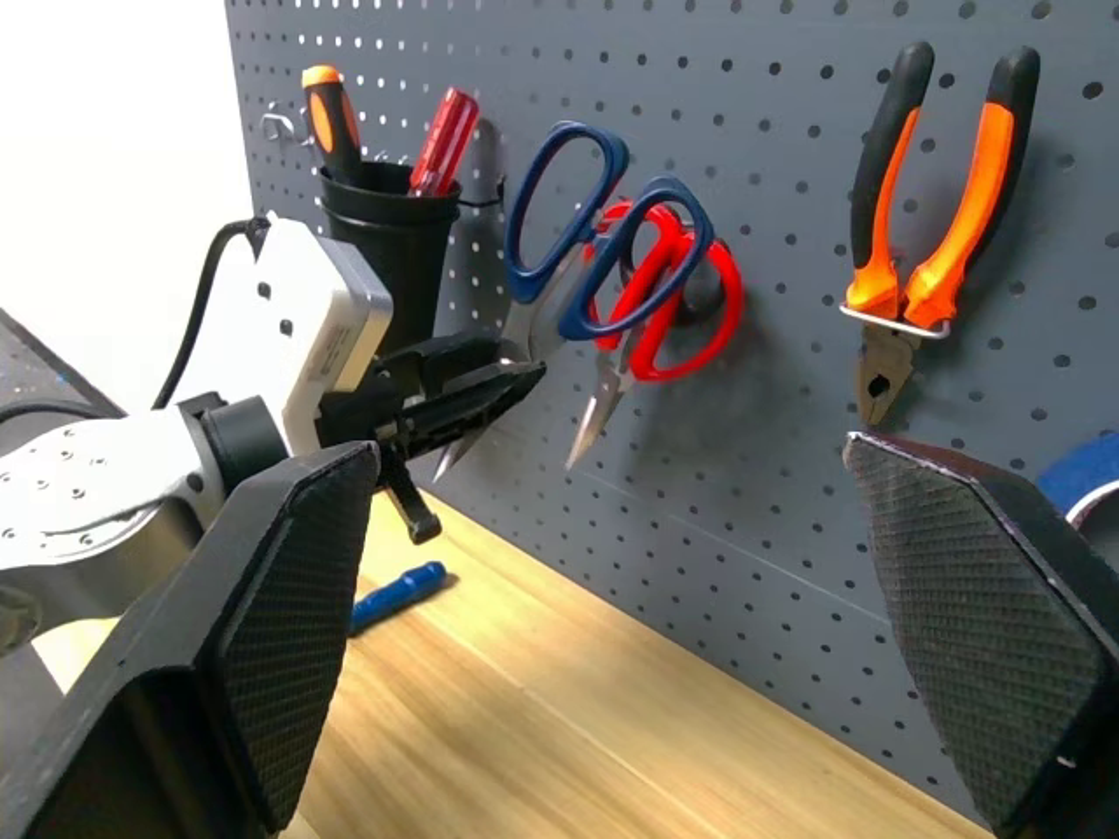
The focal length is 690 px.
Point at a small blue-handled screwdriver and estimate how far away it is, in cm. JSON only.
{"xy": [417, 584], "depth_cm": 49.6}
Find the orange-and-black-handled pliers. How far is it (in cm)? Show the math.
Position in the image: (327, 104)
Edges: (313, 131), (353, 118)
Size in pixels = √((353 − 313)² + (131 − 118)²) = 42 px
Actual size ≈ 2.3 cm
Depth = focal length × actual size ÷ size in pixels = 690 × 2.3 ÷ 42 = 37.8 cm
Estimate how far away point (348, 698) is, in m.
0.422
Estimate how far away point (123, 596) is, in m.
0.218
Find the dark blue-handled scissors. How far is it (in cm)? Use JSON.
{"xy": [553, 310], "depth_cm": 33.4}
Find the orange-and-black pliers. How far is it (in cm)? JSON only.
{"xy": [899, 318], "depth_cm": 30.6}
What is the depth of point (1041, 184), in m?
0.261
